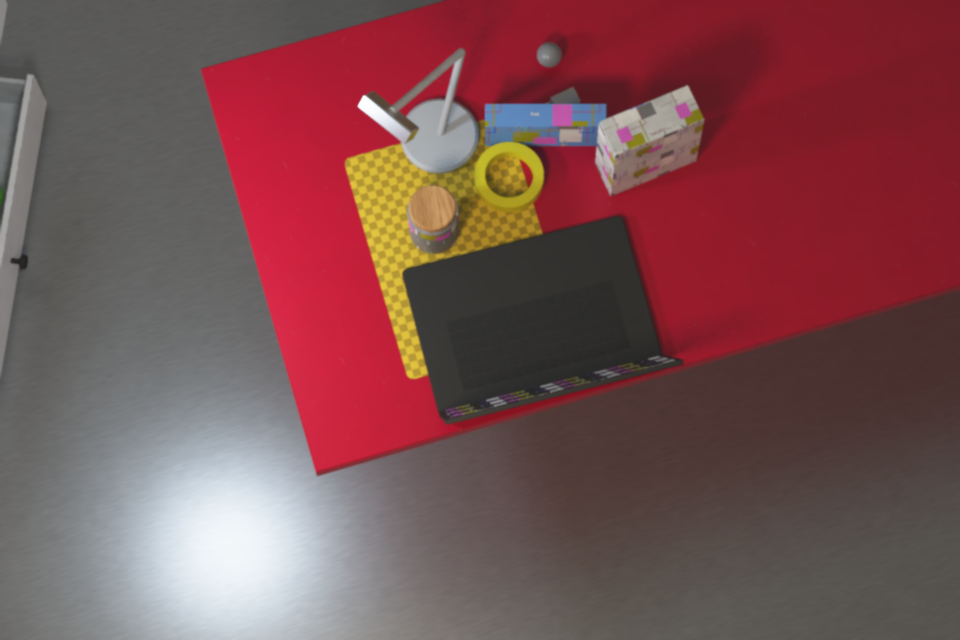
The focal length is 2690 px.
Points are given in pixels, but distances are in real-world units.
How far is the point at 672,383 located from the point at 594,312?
775 millimetres

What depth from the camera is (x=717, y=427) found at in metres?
4.87

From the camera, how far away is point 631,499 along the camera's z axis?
483.1 cm

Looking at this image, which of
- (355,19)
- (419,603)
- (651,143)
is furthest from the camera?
(355,19)

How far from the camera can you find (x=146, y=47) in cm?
508.0

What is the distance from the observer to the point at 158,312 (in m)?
4.94

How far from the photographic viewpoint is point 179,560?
481.0 centimetres

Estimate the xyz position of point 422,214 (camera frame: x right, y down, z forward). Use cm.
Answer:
(-8.7, -16.0, 407.6)

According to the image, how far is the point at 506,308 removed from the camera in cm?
414.6

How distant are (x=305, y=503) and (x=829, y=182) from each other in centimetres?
119.5

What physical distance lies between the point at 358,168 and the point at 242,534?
893mm

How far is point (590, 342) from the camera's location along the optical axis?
4131mm

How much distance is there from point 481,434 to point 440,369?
0.76 m

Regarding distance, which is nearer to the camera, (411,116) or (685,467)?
(411,116)

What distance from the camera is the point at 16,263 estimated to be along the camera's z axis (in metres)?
4.88

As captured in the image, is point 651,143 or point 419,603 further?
point 419,603

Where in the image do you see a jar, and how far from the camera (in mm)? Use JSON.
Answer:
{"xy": [433, 219], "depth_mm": 4074}

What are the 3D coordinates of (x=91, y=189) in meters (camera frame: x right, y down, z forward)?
(-0.722, -0.243, 5.004)
